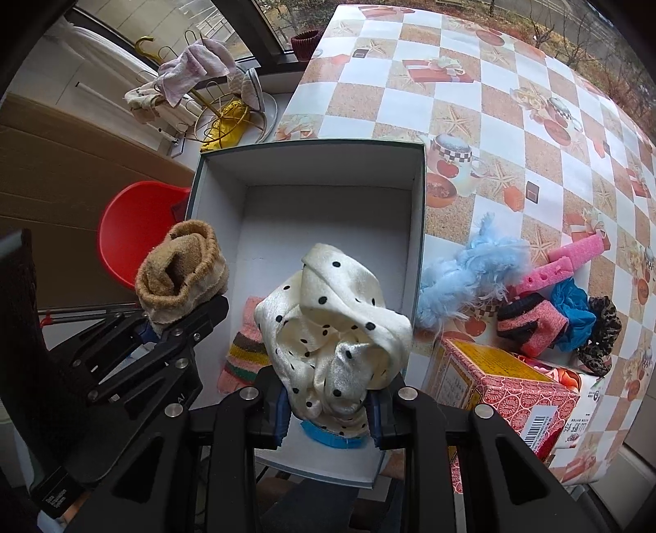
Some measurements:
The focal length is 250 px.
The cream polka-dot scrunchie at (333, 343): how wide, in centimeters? roughly 5.3 cm
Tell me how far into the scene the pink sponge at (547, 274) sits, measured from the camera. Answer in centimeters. roughly 17.4 cm
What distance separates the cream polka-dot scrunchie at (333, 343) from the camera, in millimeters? roughly 84 mm
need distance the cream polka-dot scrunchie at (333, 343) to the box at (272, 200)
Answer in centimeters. roughly 24.3 cm
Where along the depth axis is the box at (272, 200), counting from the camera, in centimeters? roughly 28.5 cm
